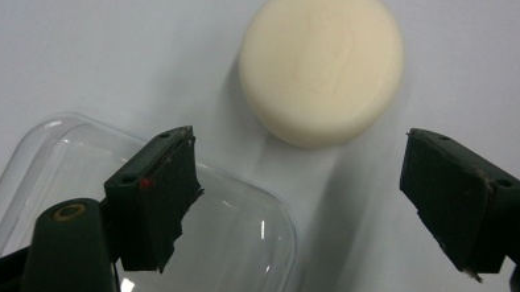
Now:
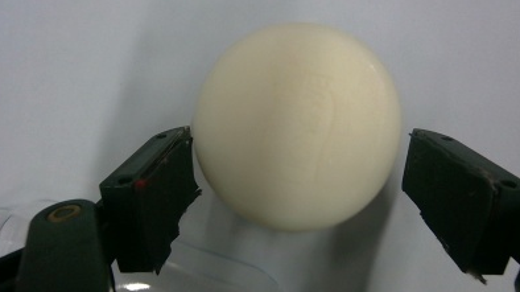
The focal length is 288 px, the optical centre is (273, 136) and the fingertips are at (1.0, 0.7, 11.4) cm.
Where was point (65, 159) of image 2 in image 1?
[121, 90]
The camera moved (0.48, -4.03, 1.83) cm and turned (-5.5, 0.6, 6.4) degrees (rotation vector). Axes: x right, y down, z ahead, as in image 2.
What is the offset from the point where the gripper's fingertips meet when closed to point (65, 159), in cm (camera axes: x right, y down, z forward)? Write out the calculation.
Match in image 1: (121, 90)
Lens distortion: small
With the camera's turn undone = (121, 90) rotated by (5.5, -0.6, -6.4) degrees = (109, 79)
Shift in y = 79 - 159 = -80 px
Pixels from centre = 79 - 136 = -57 px
Depth = (focal length * move down - pixels from centre * move ahead) / shift = (288 * (-4.03) - (-57) * 1.83) / (-80) = (-1160.64 - (-104.31)) / (-80) = -1056.33 / (-80) = 13.2 cm
Right of the camera: about -9.7 cm
Down from the camera: about 1.1 cm
From the fingertips = (right, down, depth) - fingertips = (-9.7, 1.1, 13.2) - (1.0, 0.7, 11.4) = (-10.7, 0.4, 1.8) cm
Between the fingers? no
